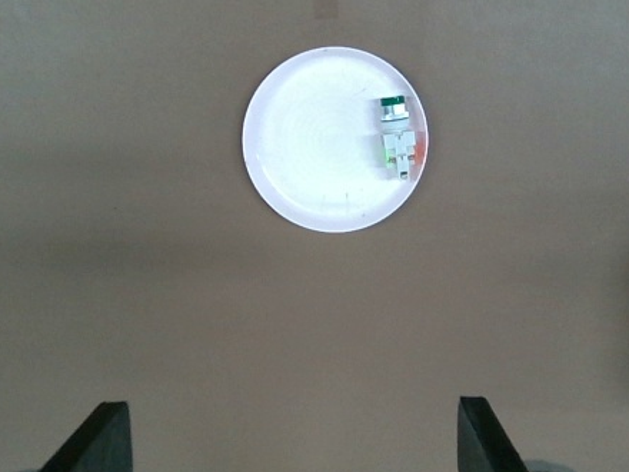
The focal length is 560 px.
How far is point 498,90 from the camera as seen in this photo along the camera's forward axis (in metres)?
0.55

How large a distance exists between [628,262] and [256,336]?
1.365 feet

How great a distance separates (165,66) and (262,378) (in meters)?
0.35

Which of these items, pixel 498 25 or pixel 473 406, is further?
pixel 498 25

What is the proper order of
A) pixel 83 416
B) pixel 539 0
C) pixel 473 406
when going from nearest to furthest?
pixel 473 406 < pixel 539 0 < pixel 83 416

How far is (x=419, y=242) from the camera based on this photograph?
591 mm

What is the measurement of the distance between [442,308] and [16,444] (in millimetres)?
515

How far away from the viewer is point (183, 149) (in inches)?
22.35

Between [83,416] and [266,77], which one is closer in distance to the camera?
[266,77]

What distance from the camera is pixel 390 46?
0.54m

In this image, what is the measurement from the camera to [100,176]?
0.58 metres

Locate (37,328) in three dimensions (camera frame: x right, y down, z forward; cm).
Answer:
(-30.4, 10.1, 62.5)

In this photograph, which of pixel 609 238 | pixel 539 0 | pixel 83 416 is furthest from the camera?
pixel 83 416

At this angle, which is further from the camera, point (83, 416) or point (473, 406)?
point (83, 416)

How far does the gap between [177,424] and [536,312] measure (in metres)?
0.43

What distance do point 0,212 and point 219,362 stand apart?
282 mm

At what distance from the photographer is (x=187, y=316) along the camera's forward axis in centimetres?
61.8

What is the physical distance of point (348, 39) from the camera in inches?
21.05

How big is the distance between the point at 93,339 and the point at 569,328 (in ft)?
1.74

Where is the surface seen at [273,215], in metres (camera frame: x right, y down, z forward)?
(-0.042, -0.022, 0.585)

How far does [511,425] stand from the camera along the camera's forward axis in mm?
651

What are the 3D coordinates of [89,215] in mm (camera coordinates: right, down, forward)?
(-236, -22, 588)

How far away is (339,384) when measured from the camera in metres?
0.64
